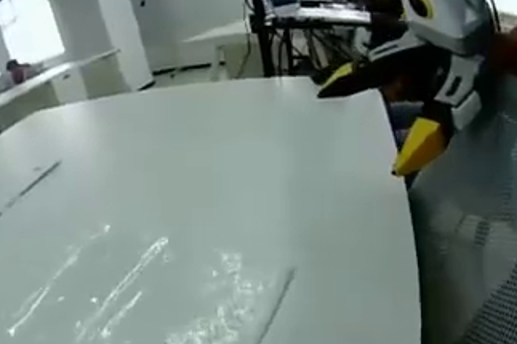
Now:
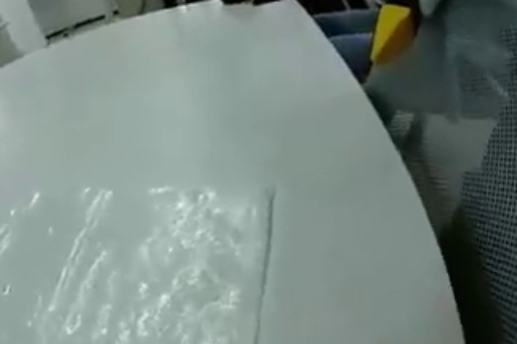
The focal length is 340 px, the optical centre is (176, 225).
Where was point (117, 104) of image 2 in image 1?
[194, 164]
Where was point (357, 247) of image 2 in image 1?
[347, 329]
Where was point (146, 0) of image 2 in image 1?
[246, 61]
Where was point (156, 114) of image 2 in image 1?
[223, 181]
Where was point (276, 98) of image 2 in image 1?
[327, 187]
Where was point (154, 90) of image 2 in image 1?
[228, 158]
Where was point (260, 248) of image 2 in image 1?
[267, 312]
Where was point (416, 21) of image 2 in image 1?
[448, 134]
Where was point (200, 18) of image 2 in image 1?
[288, 94]
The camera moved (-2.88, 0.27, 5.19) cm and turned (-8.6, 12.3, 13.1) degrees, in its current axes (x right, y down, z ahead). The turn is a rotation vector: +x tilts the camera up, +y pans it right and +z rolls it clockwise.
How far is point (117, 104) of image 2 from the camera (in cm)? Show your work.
In image 1: (194, 164)
Lens distortion: too large to triangulate
Depth by eye ≈ 39.3 cm
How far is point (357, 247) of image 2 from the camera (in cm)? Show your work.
In image 1: (347, 329)
Lens distortion: too large to triangulate
Depth by eye ≈ 18.8 cm
